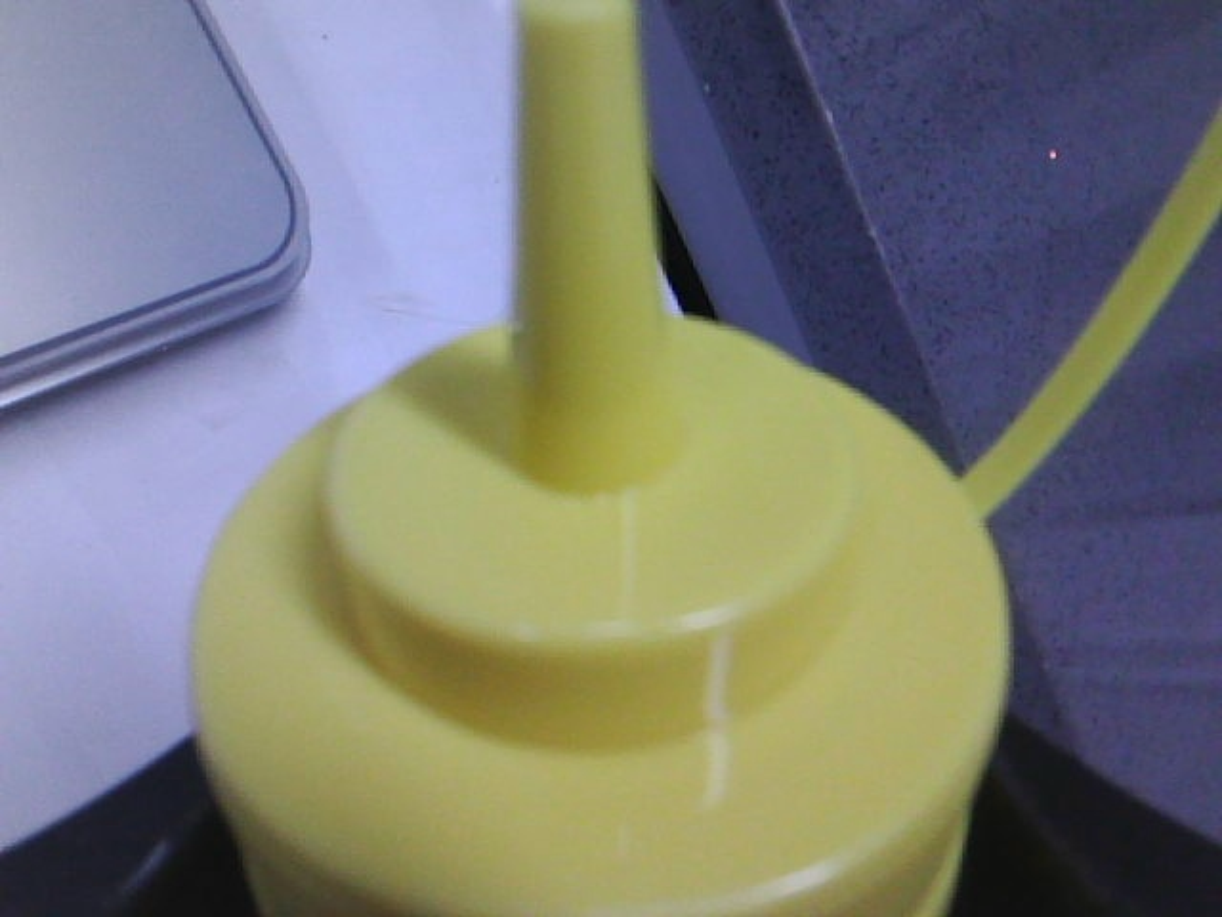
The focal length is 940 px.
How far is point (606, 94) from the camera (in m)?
0.051
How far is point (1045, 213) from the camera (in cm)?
41.2
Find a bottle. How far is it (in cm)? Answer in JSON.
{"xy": [613, 619], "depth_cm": 5.4}
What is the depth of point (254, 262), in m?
0.236
